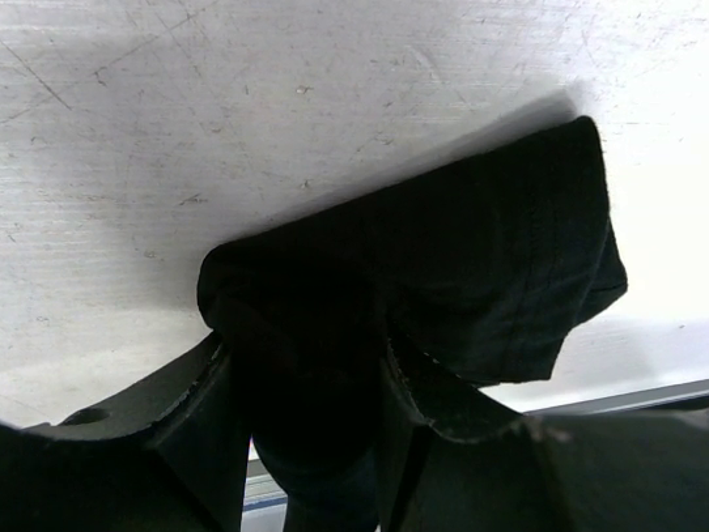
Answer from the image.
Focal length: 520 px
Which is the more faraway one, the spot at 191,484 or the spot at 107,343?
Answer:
My answer is the spot at 107,343.
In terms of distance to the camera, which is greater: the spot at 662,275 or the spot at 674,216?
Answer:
The spot at 662,275, by depth.
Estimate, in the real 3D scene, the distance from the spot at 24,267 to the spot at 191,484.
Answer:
6.7 centimetres or so.
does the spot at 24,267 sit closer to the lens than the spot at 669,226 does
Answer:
yes
